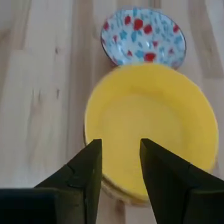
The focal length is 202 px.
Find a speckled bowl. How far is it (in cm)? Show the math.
Pixel: (144, 37)
Edge pixels: (101, 34), (184, 39)
Size in pixels = sqrt((184 - 101)^2 + (39 - 34)^2) = 83 px
True size ≈ 12.3 cm
Distance = focal length * true size / size in pixels = 202 * 12.3 / 83 = 29.9 cm
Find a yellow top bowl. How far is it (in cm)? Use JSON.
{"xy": [154, 124], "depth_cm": 20.8}
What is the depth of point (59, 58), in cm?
32.3
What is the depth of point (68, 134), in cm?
27.9
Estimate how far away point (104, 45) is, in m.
0.268
